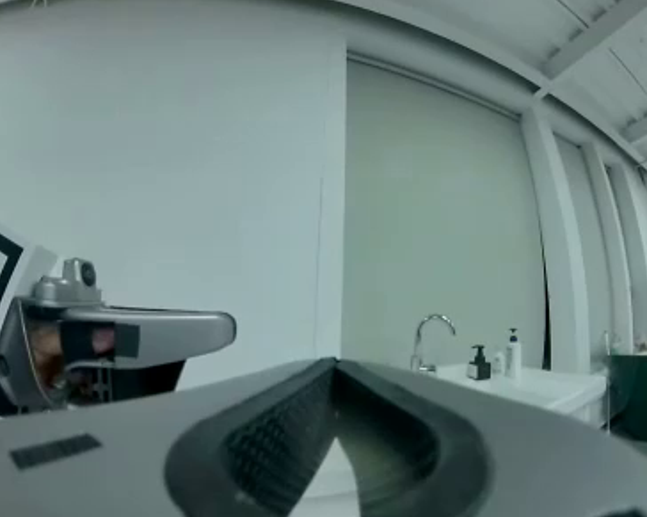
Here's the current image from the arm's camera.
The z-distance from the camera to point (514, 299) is 141.9 cm.
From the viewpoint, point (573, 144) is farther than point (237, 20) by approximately 81.6 cm.
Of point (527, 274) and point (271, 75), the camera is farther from point (527, 274).
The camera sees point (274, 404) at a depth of 7.7 cm.
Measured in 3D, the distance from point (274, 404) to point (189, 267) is 91.5 cm.
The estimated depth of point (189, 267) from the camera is 87.7 cm.
